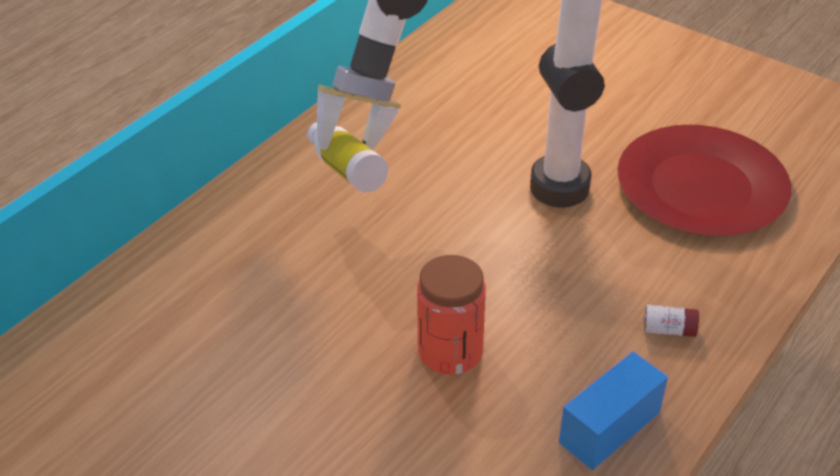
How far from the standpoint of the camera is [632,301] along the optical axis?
1353 millimetres

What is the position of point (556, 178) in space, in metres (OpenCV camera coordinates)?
(0.182, -0.079, 1.465)

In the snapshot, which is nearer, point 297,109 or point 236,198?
point 236,198

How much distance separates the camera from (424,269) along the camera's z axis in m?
1.216

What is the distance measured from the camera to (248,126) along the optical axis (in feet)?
5.069

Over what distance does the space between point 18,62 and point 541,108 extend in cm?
200.6

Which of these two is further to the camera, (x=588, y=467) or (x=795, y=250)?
(x=795, y=250)

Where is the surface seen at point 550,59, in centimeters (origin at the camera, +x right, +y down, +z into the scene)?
(16.3, -22.4, 136.9)

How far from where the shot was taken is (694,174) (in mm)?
1522

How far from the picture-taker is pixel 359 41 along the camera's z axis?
4.277 ft

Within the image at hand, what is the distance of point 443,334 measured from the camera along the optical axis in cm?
121.9

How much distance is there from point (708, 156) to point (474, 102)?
0.353 meters

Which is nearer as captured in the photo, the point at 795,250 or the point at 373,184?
the point at 373,184

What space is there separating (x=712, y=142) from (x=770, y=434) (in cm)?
83.9

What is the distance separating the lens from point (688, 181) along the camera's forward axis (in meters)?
1.510

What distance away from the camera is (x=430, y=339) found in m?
1.236

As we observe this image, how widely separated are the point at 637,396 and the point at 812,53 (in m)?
2.245
